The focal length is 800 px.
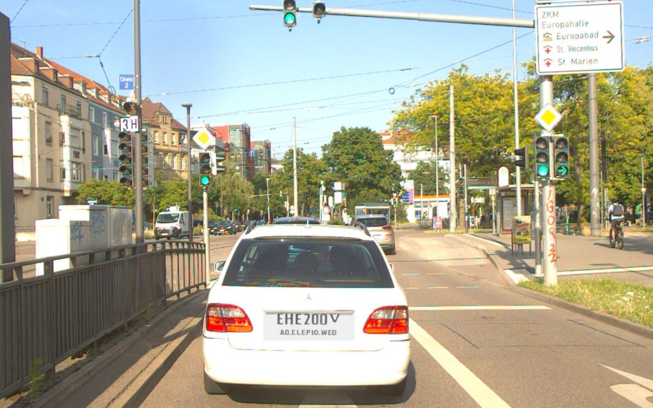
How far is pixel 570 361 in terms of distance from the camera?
8706mm

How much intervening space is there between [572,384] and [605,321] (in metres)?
5.00

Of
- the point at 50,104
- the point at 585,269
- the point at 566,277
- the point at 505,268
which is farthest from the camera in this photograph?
the point at 50,104

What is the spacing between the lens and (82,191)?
76885 millimetres

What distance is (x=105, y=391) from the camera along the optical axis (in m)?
6.47

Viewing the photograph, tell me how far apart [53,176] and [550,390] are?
74.7 m

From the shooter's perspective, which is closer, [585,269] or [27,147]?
[585,269]

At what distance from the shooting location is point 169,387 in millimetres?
7278

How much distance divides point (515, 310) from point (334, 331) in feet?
26.7

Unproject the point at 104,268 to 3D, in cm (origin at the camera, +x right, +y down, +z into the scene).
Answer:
(-231, 64, 824)

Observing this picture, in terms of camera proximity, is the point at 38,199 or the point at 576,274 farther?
the point at 38,199

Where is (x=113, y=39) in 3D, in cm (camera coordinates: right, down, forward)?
(-296, -218, 1103)

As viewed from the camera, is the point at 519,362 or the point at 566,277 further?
the point at 566,277

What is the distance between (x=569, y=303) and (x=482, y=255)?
47.4 feet

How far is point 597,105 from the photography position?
153ft

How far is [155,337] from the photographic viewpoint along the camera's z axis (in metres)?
9.45

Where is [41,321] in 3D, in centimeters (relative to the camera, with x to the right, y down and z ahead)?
(-222, 87, 615)

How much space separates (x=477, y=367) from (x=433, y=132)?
5860 centimetres

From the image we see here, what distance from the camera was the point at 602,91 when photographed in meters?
47.4

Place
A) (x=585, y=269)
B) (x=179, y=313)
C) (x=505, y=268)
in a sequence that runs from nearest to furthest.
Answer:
(x=179, y=313), (x=585, y=269), (x=505, y=268)

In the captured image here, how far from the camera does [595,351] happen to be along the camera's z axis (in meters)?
9.39

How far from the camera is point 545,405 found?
22.0ft

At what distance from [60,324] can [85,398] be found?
69cm
